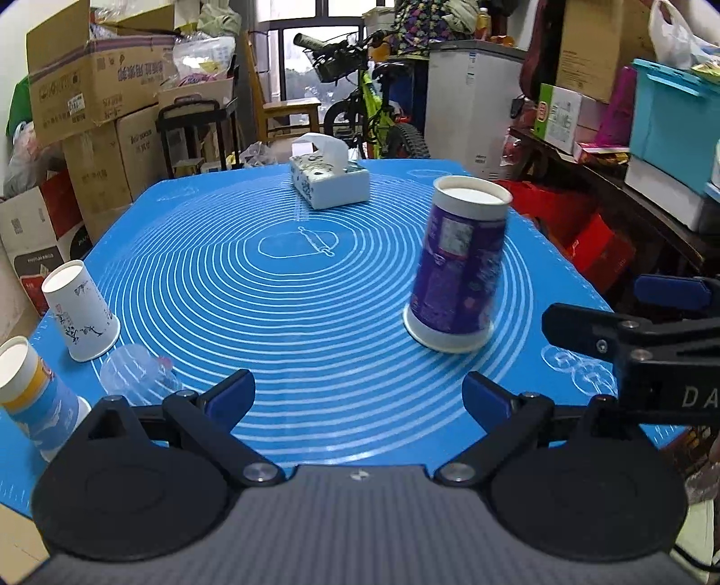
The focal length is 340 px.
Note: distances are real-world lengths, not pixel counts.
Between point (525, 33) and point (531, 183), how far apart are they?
3.787 ft

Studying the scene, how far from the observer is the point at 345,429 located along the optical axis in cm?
20.9

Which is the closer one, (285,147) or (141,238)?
(141,238)

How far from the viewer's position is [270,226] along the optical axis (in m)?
0.431

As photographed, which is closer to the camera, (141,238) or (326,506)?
(326,506)

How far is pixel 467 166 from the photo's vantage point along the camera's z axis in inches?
56.13

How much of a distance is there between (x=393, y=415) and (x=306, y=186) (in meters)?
0.355

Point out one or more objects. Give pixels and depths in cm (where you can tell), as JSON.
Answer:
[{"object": "clear plastic cup", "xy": [134, 375]}, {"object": "blue silicone baking mat", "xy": [314, 288], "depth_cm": 32.7}, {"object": "tissue box", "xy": [328, 179], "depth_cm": 44.4}]

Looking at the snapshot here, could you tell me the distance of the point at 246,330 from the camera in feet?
0.921

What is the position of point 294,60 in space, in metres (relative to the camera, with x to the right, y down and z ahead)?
(-0.581, -2.054, 2.404)

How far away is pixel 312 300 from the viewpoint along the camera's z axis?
31.3 cm

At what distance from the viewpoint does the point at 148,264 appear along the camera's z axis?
1.187 ft

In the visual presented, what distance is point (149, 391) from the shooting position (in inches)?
7.20

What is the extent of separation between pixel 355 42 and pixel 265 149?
0.755 m

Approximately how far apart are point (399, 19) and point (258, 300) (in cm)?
206.9

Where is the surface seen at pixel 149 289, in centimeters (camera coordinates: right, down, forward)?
(-23.8, -0.5, 32.4)

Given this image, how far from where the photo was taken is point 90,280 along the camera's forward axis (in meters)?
0.232
